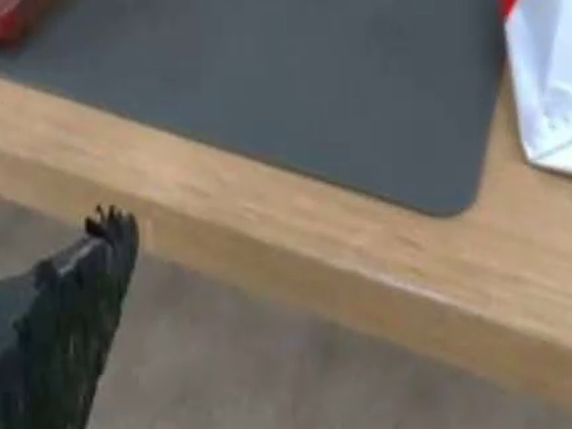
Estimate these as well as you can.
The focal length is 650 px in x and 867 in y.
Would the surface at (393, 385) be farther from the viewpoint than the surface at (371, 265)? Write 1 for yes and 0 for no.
1
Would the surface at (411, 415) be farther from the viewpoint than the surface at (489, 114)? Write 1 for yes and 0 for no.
1
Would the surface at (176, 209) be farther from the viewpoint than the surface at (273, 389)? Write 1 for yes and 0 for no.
0
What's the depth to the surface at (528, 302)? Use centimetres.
about 21.1 centimetres
